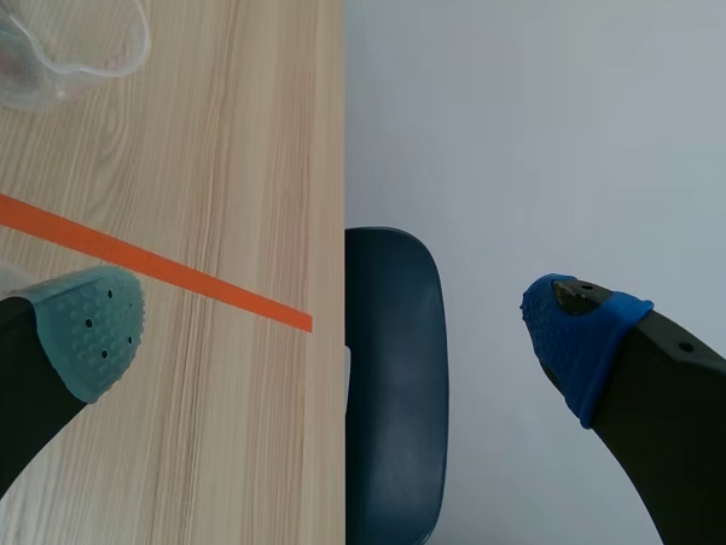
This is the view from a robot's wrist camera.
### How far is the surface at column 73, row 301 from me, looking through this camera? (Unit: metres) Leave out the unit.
0.087

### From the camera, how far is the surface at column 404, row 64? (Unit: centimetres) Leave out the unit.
101.6

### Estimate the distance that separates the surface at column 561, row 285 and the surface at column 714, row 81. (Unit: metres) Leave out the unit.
0.999

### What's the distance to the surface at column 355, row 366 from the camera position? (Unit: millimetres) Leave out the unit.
621

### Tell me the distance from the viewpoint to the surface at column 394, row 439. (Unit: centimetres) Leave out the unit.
58.0

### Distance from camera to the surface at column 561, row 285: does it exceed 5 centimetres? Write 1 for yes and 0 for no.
1

